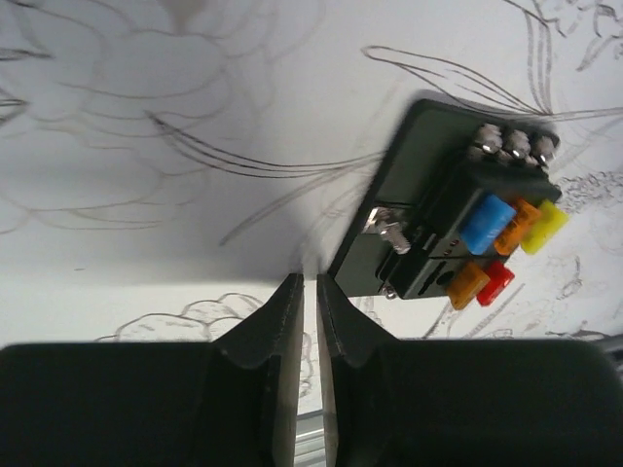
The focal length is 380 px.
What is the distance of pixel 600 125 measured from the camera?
0.498 ft

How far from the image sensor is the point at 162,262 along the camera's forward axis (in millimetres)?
122

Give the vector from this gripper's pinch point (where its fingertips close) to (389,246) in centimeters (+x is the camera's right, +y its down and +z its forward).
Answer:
(3.7, -1.3, 0.0)

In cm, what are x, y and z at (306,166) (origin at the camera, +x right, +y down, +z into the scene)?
(-0.2, -2.1, 11.6)

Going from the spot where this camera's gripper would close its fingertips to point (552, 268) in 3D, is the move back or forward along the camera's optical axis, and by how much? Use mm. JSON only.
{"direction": "forward", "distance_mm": 78}

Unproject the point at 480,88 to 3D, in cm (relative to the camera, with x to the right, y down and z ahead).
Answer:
(5.3, -4.6, 11.8)

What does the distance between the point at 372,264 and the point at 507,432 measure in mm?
125

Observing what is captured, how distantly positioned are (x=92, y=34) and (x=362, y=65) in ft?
0.205

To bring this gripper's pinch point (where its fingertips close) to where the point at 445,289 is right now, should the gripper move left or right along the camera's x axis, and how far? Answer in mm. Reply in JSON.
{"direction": "right", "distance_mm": 60}

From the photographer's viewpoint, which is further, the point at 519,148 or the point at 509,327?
the point at 509,327

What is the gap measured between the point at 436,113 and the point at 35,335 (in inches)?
5.80

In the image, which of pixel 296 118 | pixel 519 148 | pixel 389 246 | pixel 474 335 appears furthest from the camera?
pixel 474 335

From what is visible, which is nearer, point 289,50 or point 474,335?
point 289,50

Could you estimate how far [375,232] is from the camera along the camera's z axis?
141 millimetres

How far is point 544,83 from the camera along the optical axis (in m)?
0.126

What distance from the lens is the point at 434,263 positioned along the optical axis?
13.9 centimetres

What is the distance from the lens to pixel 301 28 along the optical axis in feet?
0.292

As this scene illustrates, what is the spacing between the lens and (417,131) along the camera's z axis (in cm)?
11.7

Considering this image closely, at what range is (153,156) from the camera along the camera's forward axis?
98mm

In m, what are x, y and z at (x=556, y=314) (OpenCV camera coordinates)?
(0.187, 0.061, 0.288)

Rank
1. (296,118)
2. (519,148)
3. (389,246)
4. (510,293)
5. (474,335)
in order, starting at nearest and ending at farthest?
1. (296,118)
2. (519,148)
3. (389,246)
4. (510,293)
5. (474,335)

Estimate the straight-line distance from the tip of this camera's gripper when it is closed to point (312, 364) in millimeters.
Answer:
78

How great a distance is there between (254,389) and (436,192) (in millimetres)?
96

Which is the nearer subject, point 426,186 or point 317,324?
point 426,186

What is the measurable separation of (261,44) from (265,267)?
7.7cm

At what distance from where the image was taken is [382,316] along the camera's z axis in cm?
19.6
